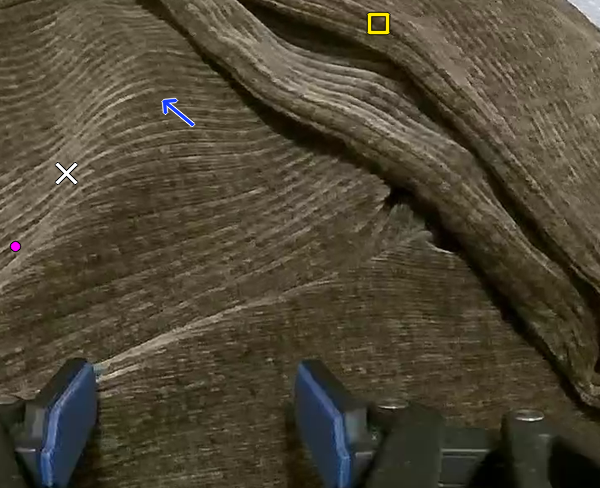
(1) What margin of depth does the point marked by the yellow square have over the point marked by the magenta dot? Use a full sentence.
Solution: The front-to-back separation from the point marked by the magenta dot back to the point marked by the yellow square is 4.8 centimeters.
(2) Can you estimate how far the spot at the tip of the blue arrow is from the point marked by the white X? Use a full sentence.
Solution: From the point marked by the white X to the spot at the tip of the blue arrow it is 4.9 centimeters.
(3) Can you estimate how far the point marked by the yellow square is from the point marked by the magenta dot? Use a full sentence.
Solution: The point marked by the magenta dot and the point marked by the yellow square are 16.7 centimeters apart.
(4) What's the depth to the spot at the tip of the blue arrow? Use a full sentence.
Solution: Measured from the camera, the spot at the tip of the blue arrow is 23.6 centimeters away.
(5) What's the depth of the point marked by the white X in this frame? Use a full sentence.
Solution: The camera depth at the point marked by the white X is 21.6 centimeters.
